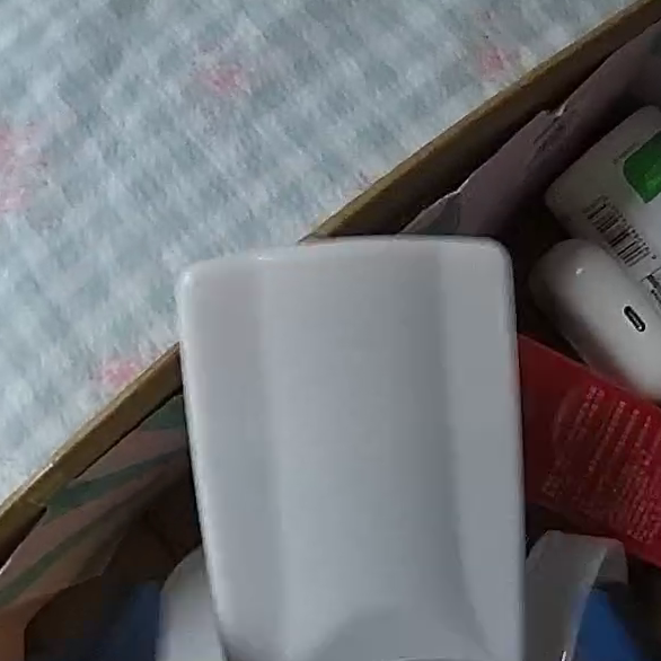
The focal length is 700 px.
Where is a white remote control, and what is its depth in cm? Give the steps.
Pixel: (362, 509)
Edges: (215, 600), (523, 579)
Span in pixels = √((523 − 215)² + (600 − 579)²) = 309 px
Physical span ≈ 4.8 cm
Distance from the camera = focal length × physical span / span in pixels = 700 × 4.8 / 309 = 10.9 cm
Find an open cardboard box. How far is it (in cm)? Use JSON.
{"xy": [464, 137], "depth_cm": 13.2}
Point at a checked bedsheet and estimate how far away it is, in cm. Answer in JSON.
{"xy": [35, 114], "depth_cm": 22.4}
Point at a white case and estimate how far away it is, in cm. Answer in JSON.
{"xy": [610, 317], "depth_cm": 18.7}
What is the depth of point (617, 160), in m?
0.18
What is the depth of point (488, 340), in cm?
10.1
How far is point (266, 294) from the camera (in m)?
0.10
